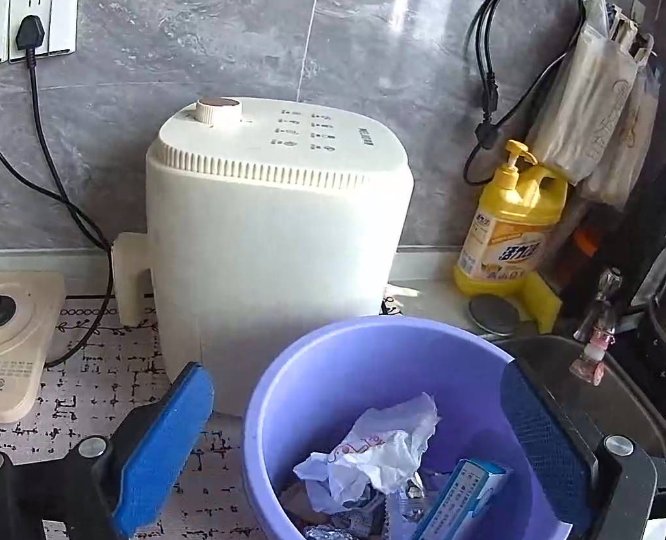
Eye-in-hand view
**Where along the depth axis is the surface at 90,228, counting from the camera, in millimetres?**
435 millimetres

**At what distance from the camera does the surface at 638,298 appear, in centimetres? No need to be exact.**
54 centimetres

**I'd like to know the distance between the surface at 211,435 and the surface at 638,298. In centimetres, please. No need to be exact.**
68 centimetres

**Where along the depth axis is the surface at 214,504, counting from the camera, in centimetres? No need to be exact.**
29 centimetres

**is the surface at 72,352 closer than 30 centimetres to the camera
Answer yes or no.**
no

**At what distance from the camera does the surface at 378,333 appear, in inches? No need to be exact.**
10 inches

